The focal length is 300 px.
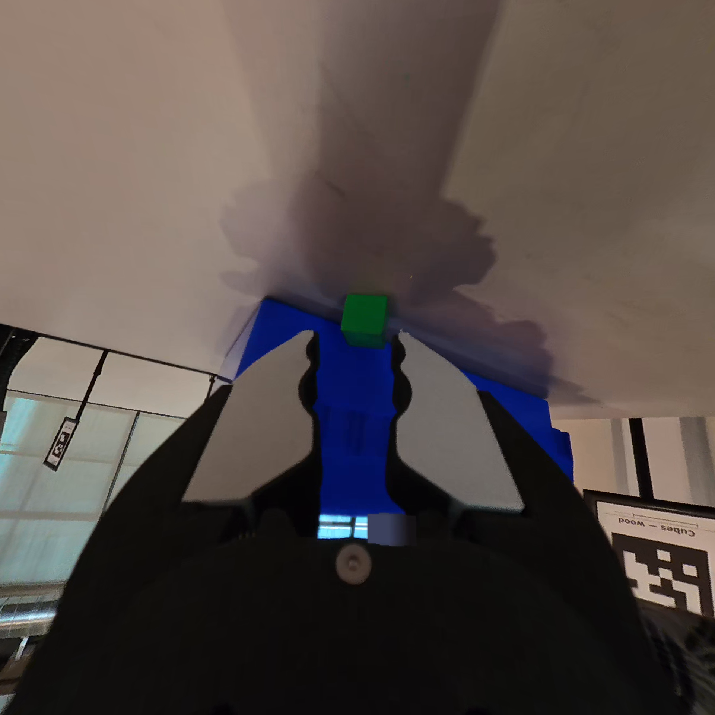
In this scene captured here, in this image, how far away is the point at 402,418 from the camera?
83 millimetres

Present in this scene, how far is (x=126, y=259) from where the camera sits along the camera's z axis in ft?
0.488

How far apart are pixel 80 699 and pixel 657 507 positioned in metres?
0.980

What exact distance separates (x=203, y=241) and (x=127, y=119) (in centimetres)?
4.9

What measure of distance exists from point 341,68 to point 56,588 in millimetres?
5559

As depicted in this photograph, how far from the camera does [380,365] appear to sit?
18.8 centimetres

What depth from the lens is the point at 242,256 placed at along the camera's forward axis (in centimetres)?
13.0

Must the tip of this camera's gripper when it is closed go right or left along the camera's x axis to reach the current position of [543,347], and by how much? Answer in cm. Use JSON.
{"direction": "right", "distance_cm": 10.8}

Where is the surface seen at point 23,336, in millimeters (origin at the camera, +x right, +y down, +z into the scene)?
(-1664, -103, 1495)

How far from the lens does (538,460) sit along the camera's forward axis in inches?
2.85

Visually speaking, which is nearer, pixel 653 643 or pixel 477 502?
pixel 477 502

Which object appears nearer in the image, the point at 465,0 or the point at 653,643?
the point at 465,0

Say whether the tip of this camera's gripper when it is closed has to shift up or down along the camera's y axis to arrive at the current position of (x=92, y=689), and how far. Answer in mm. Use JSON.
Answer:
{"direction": "down", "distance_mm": 51}

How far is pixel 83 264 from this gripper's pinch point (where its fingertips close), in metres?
0.153

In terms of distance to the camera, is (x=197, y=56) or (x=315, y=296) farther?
(x=315, y=296)

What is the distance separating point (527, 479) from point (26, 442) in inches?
215.75

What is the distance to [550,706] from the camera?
3.7cm

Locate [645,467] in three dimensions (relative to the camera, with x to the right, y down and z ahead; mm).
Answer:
(707, 270, 736)

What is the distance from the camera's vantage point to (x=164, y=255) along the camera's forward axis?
0.456 feet

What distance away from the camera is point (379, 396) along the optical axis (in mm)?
180

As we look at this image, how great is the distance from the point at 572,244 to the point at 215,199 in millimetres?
118

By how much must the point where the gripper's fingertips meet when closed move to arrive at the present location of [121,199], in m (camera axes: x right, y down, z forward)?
(-0.084, -0.047, -0.036)

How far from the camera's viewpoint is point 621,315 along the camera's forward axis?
0.130 meters

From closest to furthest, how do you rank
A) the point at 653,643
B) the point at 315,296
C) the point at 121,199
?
1. the point at 121,199
2. the point at 315,296
3. the point at 653,643

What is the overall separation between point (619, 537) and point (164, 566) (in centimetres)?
98.1

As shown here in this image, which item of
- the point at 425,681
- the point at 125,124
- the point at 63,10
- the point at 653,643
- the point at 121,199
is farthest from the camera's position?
the point at 653,643

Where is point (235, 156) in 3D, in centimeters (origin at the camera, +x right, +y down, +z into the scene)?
(-3.4, -5.6, 8.4)
